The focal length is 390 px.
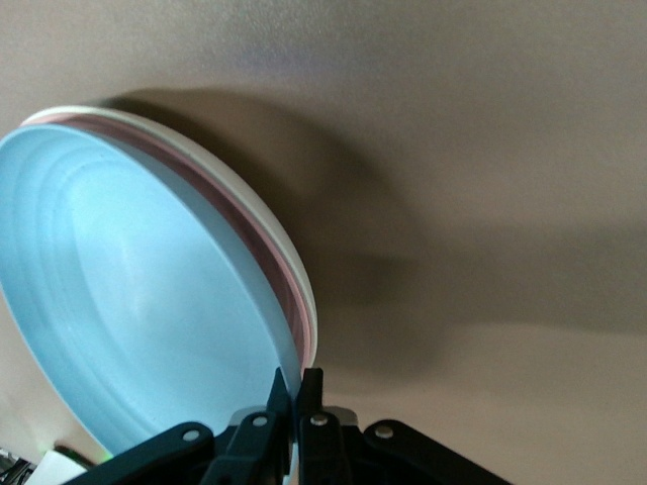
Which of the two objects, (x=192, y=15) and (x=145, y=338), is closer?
(x=192, y=15)

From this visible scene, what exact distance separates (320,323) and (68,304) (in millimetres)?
144

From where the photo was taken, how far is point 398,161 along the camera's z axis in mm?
156

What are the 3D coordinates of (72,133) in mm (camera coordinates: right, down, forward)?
(-100, -43, 152)

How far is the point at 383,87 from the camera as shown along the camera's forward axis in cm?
14.2

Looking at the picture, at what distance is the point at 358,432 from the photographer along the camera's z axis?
0.383ft

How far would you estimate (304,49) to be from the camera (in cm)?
14.6

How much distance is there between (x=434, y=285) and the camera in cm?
18.4

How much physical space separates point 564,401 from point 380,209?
0.445 ft

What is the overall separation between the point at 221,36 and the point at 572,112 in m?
0.131

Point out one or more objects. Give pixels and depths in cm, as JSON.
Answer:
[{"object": "blue plate", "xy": [131, 293], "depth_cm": 21.0}, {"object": "pink plate", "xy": [264, 254], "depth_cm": 14.7}]

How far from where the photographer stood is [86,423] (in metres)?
0.228

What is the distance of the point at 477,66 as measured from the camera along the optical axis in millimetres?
127

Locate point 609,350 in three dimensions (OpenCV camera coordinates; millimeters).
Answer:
(123, 46, 168)

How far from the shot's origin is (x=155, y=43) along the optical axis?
0.546 feet

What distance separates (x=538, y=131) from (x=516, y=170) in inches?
0.60

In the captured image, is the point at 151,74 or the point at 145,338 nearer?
the point at 151,74

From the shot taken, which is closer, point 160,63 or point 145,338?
point 160,63
